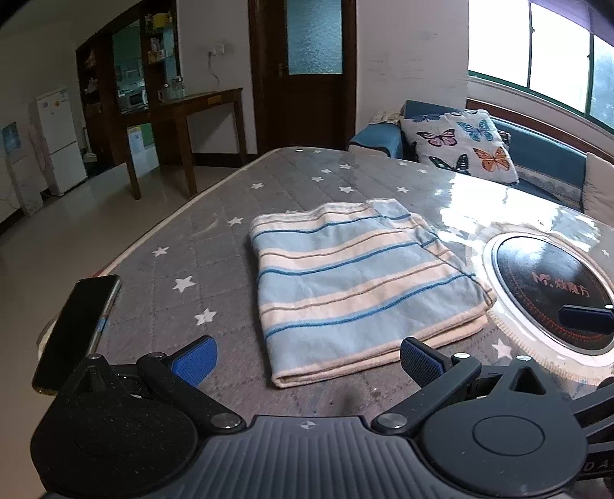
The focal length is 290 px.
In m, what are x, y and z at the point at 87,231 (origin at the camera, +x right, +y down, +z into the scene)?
(-1.815, -0.315, 1.816)

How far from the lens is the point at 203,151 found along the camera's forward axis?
2479mm

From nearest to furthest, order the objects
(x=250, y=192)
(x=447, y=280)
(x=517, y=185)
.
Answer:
(x=447, y=280), (x=250, y=192), (x=517, y=185)

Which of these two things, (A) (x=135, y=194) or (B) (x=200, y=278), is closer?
(B) (x=200, y=278)

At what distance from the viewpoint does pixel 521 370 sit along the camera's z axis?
0.241ft

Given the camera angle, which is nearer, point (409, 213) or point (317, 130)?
point (409, 213)

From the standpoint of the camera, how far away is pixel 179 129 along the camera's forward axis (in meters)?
1.60

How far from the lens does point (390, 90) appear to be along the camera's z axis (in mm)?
1615

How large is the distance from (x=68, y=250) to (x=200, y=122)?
1617mm

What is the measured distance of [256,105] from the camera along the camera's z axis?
2.03m

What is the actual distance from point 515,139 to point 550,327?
1.75 metres

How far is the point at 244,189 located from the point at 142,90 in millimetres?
4306

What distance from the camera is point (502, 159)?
4.007ft

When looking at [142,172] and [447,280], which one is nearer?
[447,280]

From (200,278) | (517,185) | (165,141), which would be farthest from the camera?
(165,141)

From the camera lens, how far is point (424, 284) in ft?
0.77

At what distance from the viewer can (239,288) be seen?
0.28m

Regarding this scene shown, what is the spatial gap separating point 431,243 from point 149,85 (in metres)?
3.33

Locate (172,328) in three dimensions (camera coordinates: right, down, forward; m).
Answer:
(-0.127, 0.055, 0.243)

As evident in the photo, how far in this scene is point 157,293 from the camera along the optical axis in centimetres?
28.1

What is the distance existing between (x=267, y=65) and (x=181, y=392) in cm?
250.9

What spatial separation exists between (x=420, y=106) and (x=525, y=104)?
113.3 centimetres

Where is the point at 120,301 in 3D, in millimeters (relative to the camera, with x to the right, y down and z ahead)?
(-211, 36, 270)
